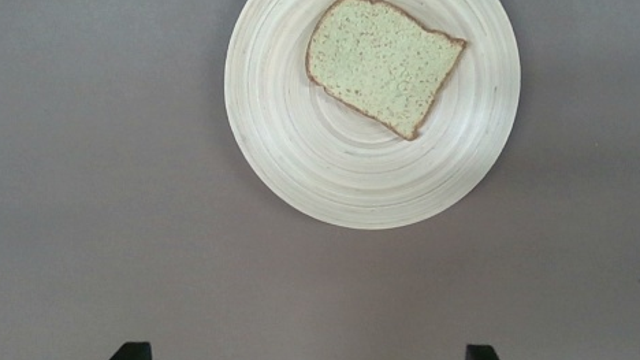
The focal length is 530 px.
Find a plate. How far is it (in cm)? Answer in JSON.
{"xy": [311, 155], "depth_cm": 58.4}
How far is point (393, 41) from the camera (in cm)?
53.8
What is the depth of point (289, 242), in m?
0.63
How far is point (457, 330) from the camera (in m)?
0.66
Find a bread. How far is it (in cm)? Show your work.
Location: (383, 65)
Edge pixels: (317, 24), (438, 93)
Apparent size = sqrt((438 - 317)**2 + (93 - 24)**2) = 139 px
Physical size ~ 14.3 cm
Depth = focal length * physical size / apparent size = 530 * 14.3 / 139 = 54.5 cm
